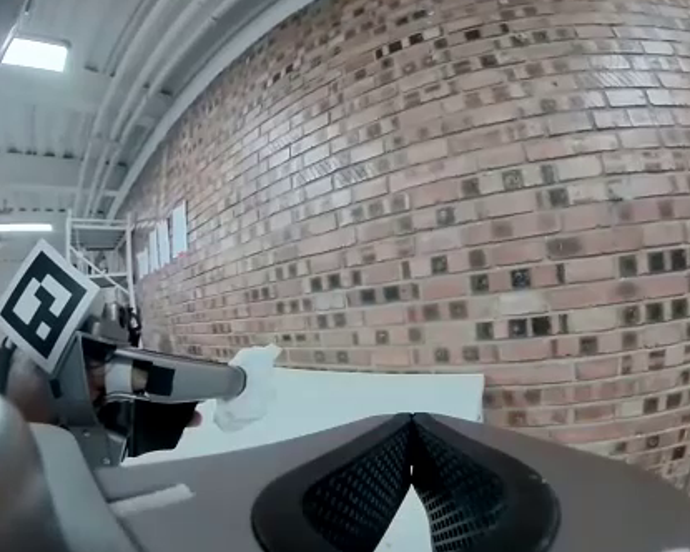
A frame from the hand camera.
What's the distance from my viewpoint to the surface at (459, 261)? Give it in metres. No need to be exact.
That's 0.56 metres.

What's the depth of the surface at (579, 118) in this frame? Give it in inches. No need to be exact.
About 15 inches.

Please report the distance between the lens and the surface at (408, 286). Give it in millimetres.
646 millimetres, roughly.

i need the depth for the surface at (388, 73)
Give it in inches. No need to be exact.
Looks like 26 inches.

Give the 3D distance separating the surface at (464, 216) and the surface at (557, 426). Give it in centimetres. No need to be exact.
approx 60 centimetres

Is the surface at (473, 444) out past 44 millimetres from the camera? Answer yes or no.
Yes

